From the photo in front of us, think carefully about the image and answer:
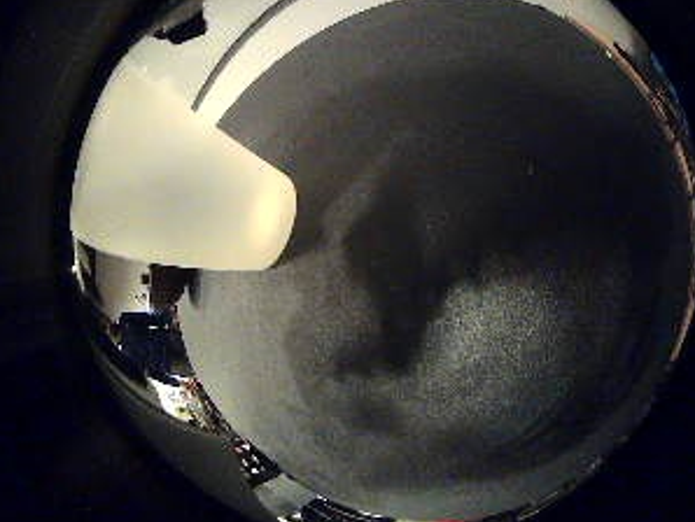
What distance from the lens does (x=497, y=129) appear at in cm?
5.4

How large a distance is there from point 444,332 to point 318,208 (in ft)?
0.33

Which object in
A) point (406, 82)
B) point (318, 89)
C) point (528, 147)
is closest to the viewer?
point (528, 147)

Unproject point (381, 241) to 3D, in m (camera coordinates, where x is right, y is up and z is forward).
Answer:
(0.017, 0.010, 0.090)

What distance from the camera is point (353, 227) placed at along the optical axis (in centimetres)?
10.0

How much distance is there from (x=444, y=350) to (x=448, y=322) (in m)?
0.01

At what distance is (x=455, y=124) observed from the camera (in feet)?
0.22

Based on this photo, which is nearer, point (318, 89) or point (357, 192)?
point (357, 192)

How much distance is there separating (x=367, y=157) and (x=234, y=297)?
18.1cm

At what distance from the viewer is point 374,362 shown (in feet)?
0.29

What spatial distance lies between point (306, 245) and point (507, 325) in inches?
4.71

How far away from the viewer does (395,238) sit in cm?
8.6

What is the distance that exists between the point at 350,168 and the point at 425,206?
2.18 inches

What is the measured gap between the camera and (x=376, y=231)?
91 mm

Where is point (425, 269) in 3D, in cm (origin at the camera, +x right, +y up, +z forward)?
(3.6, -0.5, 7.8)

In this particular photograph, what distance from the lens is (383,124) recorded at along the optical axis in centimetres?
9.2

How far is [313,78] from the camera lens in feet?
0.48

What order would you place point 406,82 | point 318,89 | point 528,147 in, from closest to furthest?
1. point 528,147
2. point 406,82
3. point 318,89

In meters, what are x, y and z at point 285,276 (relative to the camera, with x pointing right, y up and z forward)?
(-0.044, -0.012, 0.128)

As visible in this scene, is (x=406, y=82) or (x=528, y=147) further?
(x=406, y=82)

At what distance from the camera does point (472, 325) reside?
0.07m

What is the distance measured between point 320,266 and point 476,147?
0.370 feet
